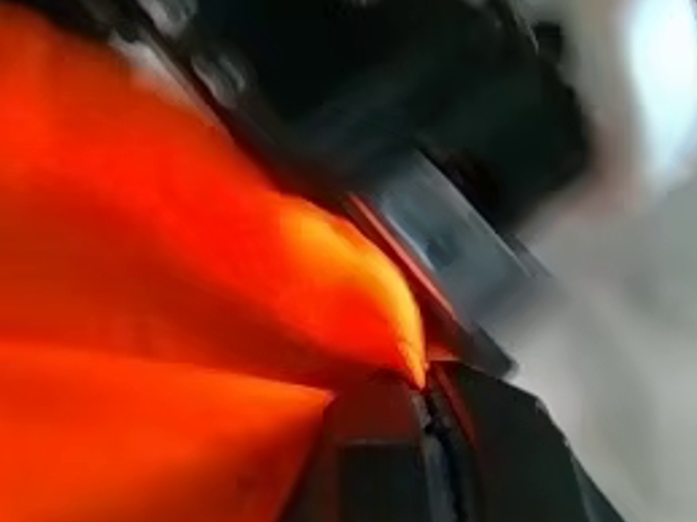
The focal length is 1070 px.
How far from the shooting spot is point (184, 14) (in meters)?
0.120

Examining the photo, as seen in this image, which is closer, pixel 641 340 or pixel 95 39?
pixel 95 39

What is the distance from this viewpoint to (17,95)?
111 mm

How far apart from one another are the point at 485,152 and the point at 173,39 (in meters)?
0.037

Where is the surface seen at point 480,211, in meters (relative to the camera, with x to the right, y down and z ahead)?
(0.014, -0.005, 0.114)

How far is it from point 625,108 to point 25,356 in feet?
0.224

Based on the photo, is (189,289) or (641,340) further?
(641,340)

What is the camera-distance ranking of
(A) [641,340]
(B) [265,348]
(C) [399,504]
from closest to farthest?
(C) [399,504]
(B) [265,348]
(A) [641,340]

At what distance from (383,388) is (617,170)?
49 mm

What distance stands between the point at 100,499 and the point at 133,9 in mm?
58

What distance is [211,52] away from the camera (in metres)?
0.117

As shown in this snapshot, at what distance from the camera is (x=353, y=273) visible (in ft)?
0.332

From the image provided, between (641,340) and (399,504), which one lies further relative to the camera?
(641,340)

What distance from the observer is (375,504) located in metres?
0.071

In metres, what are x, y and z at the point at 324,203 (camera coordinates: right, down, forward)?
(-0.003, -0.006, 0.108)

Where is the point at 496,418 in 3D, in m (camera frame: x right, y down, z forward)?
(0.011, 0.012, 0.080)

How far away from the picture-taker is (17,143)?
4.22 inches

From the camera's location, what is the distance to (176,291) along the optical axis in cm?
10.1

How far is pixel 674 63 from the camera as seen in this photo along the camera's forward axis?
120 mm

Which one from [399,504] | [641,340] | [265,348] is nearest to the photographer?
[399,504]

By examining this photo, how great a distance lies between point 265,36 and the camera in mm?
119
